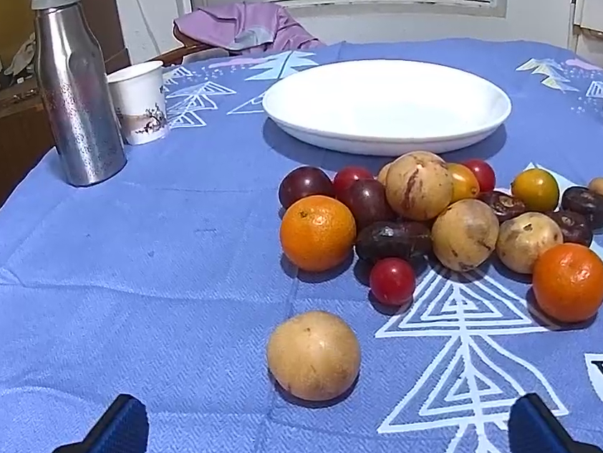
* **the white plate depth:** 475 mm
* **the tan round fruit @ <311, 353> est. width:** 44 mm
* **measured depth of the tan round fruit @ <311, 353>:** 201 mm
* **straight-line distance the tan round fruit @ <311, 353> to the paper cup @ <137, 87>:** 381 mm
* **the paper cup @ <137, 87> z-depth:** 417 mm
